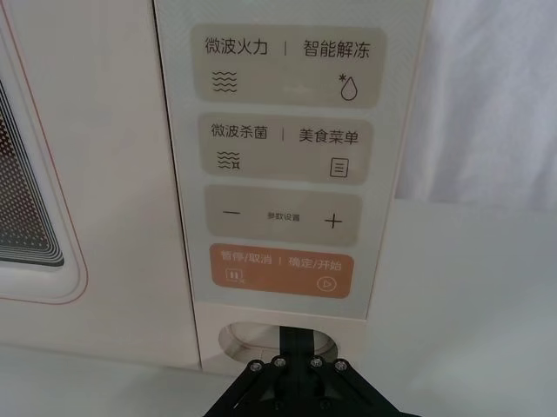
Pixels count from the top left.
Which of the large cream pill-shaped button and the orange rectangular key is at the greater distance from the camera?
The large cream pill-shaped button
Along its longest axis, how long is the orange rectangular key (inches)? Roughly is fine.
2 inches
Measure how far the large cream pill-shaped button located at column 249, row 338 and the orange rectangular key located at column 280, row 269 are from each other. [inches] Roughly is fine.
2 inches
